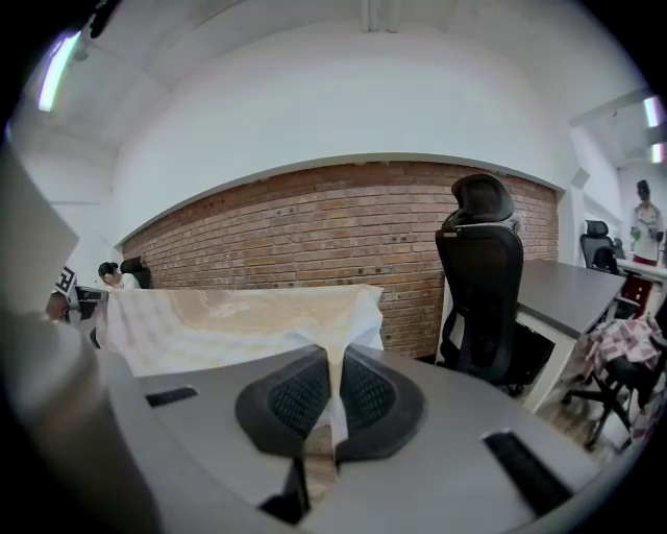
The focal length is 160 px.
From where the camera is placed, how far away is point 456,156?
687 mm

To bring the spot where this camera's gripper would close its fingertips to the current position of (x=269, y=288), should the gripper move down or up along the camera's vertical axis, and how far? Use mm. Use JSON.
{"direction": "down", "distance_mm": 94}

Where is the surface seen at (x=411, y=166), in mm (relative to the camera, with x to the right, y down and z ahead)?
(464, -630, 838)

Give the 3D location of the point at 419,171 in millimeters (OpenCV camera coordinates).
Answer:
(518, -600, 838)

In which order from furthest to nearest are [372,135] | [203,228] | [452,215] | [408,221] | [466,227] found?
[203,228]
[408,221]
[372,135]
[452,215]
[466,227]

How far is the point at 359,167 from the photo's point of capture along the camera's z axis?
870mm

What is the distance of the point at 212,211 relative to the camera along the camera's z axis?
0.999 m

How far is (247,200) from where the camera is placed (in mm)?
963

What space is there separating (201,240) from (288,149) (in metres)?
0.978

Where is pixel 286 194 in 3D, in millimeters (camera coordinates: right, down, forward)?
(-324, -465, 936)

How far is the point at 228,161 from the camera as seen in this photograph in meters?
0.795

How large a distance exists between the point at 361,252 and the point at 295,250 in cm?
41.5

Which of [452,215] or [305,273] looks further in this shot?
[305,273]

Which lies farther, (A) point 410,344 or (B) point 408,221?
(A) point 410,344

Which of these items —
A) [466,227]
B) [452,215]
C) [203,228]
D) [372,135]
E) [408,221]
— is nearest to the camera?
[466,227]

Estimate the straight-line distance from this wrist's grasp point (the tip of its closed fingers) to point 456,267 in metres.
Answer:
0.708

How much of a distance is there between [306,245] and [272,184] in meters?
0.475

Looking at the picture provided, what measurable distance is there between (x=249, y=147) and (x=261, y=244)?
0.635 m

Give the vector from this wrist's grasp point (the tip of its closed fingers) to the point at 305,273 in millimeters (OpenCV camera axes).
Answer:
(-192, -11, 904)

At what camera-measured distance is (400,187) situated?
87.0cm

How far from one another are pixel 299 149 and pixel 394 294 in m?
1.045

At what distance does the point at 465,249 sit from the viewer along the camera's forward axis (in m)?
0.488

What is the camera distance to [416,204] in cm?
88.0

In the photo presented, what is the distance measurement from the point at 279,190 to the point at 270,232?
279 mm

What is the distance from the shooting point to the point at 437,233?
0.744 meters

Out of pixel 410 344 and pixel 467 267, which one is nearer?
pixel 467 267

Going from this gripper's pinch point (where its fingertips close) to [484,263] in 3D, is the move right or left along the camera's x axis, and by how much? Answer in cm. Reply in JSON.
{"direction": "right", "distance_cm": 49.3}
